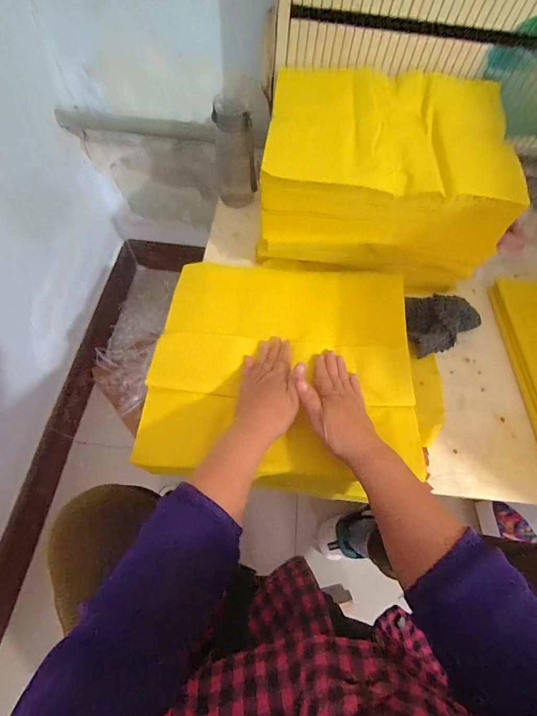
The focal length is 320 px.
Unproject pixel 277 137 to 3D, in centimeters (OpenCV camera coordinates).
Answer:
(1.2, -31.6, 46.1)

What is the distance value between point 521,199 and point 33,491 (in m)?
1.078

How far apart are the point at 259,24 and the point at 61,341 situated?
2.526 ft

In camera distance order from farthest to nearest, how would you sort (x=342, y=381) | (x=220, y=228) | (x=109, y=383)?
(x=109, y=383), (x=220, y=228), (x=342, y=381)

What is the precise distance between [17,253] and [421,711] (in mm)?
867

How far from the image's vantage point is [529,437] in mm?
498

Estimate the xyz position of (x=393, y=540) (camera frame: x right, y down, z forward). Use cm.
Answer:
(11.9, 17.4, 30.6)

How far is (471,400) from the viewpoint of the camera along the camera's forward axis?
1.689 feet

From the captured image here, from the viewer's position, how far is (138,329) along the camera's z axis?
1.039 m

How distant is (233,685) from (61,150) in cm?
98.4

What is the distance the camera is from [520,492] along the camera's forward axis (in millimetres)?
458

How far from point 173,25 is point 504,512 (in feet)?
4.007

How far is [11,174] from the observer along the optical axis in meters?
0.628

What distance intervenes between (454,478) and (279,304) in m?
0.360

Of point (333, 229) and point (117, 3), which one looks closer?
point (333, 229)

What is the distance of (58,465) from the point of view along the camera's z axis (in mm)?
831

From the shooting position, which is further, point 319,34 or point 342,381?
point 319,34

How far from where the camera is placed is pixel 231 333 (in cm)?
48.7

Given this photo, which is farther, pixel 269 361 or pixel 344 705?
pixel 269 361

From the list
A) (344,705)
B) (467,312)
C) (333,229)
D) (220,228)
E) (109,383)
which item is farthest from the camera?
(109,383)

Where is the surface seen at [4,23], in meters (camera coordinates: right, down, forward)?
(-0.475, -0.602, 0.580)

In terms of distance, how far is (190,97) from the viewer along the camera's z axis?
26.75 inches

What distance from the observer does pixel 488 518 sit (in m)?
0.769
